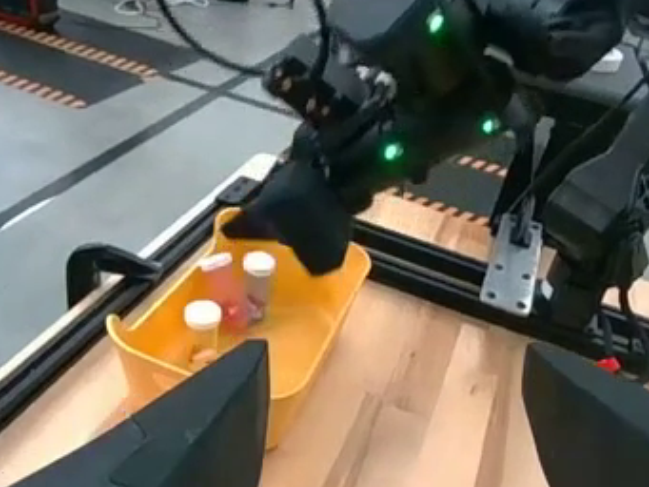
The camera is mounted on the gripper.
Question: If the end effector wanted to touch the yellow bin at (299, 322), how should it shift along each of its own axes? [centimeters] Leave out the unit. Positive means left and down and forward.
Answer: 5.2, 18.8, 40.6

